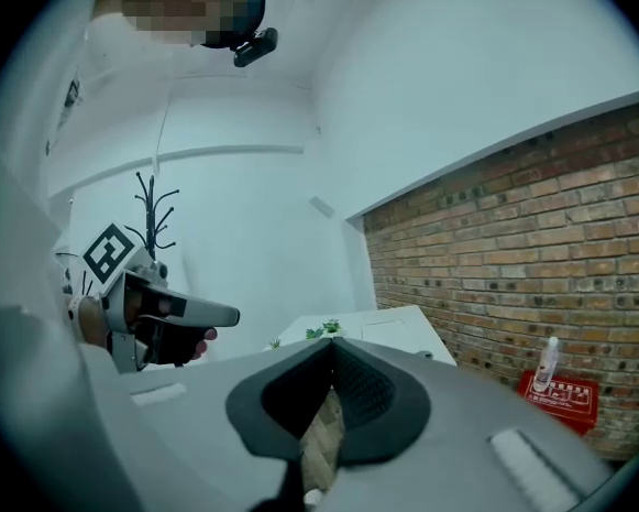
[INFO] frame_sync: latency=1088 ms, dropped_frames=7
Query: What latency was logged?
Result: The logged latency was 1088 ms.
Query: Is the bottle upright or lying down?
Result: The bottle is standing roughly upright.
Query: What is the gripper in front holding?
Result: It doesn't appear to be holding anything.
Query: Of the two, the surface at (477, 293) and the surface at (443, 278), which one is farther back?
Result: The surface at (443, 278).
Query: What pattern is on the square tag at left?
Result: It has a black-and-white blocky marker pattern.
